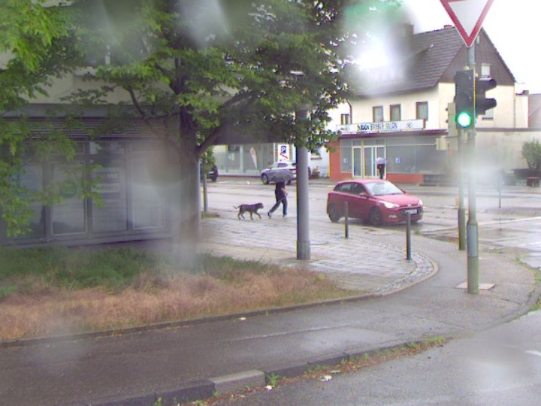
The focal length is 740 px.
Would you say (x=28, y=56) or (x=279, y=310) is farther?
(x=279, y=310)

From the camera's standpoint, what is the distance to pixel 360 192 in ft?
83.0

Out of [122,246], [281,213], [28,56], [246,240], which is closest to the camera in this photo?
[28,56]

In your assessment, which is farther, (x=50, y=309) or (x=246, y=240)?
(x=246, y=240)

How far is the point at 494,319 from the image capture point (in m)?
8.79

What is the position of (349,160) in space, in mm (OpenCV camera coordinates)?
(5979, -3043, 55346)

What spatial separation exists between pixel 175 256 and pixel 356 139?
45628 millimetres

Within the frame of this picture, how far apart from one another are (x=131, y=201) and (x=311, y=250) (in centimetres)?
404

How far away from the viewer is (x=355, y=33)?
9.69 metres

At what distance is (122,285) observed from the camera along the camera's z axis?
26.9ft

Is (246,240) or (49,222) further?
(246,240)

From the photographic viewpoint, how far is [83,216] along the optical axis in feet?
41.6

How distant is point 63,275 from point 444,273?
21.0 ft

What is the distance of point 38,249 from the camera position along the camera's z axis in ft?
34.5

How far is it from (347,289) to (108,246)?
4.19 m

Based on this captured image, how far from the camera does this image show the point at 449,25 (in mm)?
10661

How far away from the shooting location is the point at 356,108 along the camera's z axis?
188 ft

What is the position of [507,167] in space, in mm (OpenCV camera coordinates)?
(16091, -2346, 50151)

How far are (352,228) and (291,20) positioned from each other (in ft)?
39.3

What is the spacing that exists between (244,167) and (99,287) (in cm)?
5848

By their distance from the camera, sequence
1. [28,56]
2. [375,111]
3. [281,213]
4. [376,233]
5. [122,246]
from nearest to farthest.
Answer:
[28,56], [122,246], [376,233], [281,213], [375,111]

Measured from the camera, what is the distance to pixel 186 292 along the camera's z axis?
785cm

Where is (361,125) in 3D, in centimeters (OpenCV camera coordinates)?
(650, -534, 5287)
